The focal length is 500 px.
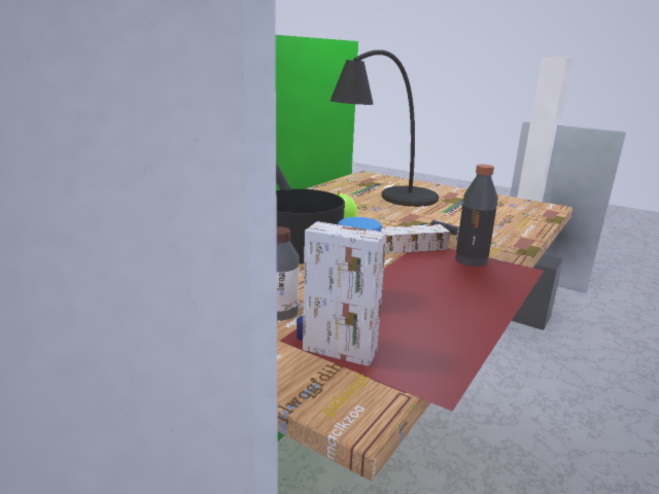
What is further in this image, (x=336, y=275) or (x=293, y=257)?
(x=293, y=257)

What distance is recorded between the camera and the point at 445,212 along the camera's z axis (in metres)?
1.223

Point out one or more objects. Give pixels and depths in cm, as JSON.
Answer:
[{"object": "box", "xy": [343, 291], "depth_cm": 58.3}, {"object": "bottle", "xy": [477, 219], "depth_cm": 87.7}]

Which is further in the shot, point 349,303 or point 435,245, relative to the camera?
point 435,245

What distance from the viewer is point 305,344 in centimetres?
62.9

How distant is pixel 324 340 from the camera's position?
0.616m

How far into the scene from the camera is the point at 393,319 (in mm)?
716

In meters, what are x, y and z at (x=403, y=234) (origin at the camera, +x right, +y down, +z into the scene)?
(0.140, -0.024, 0.947)

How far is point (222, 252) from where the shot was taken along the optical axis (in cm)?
24.2

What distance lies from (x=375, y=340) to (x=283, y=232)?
0.191 metres

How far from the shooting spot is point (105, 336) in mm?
331

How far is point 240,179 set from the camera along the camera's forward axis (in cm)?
22.1

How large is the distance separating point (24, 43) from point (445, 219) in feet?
3.248

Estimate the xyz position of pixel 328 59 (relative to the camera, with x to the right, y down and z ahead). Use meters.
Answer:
(-0.001, -0.535, 1.417)

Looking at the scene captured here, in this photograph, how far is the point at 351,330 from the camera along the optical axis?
0.597 metres

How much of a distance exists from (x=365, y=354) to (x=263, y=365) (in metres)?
0.354

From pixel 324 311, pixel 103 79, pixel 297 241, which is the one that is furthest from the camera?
pixel 297 241

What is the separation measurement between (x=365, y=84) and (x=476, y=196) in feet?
1.294
